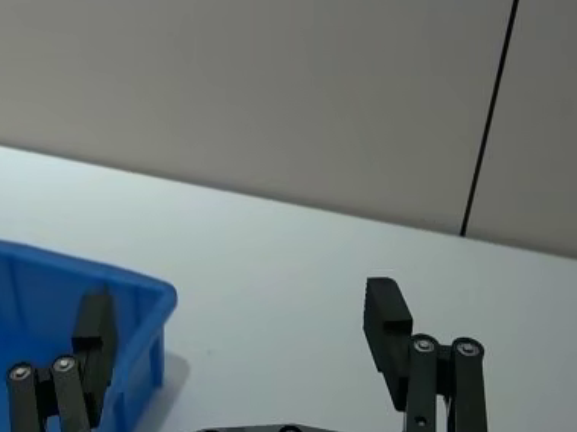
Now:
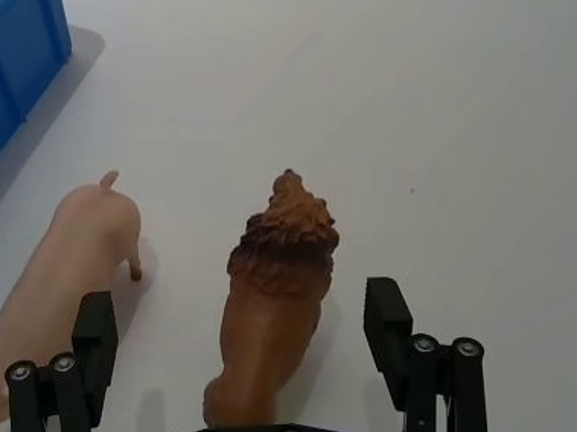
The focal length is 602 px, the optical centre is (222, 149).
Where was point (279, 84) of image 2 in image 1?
[337, 412]
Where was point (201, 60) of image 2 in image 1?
[271, 386]
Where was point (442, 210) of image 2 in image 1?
out of view
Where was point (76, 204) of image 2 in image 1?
out of view
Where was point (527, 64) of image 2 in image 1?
[542, 399]
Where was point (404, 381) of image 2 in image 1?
on the gripper
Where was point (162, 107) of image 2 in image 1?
hidden
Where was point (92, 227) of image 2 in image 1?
out of view
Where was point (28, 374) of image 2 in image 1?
on the gripper
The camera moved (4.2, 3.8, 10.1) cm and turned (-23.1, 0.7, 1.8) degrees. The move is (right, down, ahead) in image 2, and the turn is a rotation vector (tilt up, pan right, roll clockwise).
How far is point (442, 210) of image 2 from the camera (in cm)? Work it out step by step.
Same point in image 1: out of view, so can't triangulate
Depth by eye ≈ 26.9 cm
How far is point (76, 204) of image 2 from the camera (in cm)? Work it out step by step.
Same point in image 1: out of view, so can't triangulate
Depth by eye ≈ 21.2 cm
